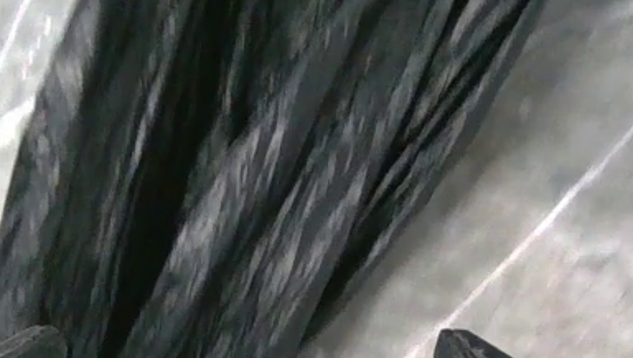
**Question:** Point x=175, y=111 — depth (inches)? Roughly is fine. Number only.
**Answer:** 10

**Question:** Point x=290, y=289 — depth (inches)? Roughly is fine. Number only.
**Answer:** 10

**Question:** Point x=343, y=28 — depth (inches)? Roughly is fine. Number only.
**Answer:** 9

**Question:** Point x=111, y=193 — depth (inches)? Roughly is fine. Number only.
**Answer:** 11

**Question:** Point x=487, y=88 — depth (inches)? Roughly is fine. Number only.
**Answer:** 9

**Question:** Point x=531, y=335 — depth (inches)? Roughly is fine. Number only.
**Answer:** 10

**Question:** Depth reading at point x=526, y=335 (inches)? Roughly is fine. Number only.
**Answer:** 11

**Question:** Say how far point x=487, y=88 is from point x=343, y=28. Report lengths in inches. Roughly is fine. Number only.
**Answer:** 2

